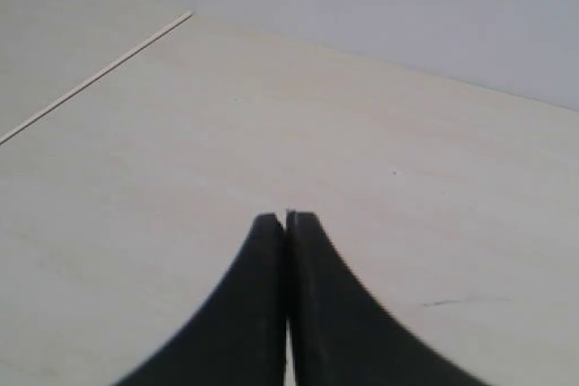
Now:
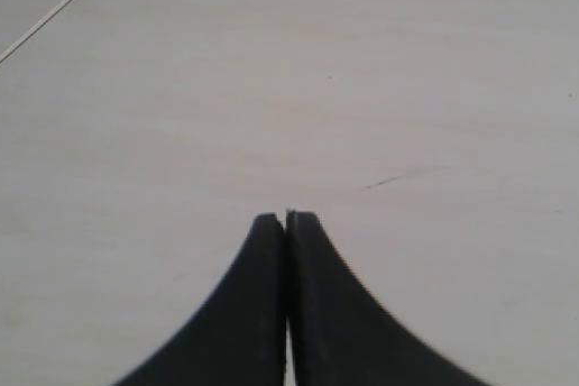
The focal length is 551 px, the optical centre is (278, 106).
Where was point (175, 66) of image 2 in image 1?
[244, 131]
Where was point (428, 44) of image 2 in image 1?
[500, 160]
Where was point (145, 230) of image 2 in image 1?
[193, 302]
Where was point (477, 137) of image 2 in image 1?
[545, 275]
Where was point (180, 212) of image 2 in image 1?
hidden
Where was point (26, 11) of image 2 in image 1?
[112, 46]
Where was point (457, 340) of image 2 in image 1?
out of view
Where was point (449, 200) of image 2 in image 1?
[510, 341]
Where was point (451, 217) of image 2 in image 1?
[511, 361]
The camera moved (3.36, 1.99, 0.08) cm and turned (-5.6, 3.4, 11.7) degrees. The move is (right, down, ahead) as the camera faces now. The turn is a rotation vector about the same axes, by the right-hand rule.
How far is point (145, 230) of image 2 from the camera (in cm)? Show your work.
Match in image 1: (193, 302)
Lens distortion: small
With the camera's turn undone = (193, 302) rotated by (5.6, -3.4, -11.7) degrees = (198, 261)
Disparity in x = 198 - 145 = 53 px
Pixels from centre = 198 - 278 = -80 px
Depth = (focal length * move right - pixels from centre * move ahead) / disparity = (551 * 3.36 - (-80) * 0.08) / 53 = (1851.36 - (-6.4)) / 53 = 1857.76 / 53 = 35.1 cm
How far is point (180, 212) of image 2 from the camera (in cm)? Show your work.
Match in image 1: hidden, so can't triangulate
Depth: about 36.5 cm
